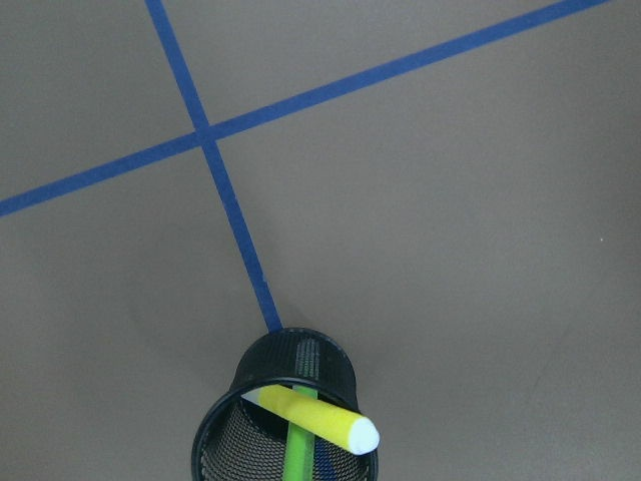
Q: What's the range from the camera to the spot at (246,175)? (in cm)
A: Roughly 30.5 cm.
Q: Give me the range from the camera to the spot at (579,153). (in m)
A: Roughly 0.302 m.
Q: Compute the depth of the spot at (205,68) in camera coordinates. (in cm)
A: Roughly 29.9 cm.
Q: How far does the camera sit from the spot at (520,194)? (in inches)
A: Roughly 12.0 in.
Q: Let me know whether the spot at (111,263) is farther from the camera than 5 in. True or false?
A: True.
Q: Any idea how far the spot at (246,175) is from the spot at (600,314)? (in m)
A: Roughly 0.255 m.
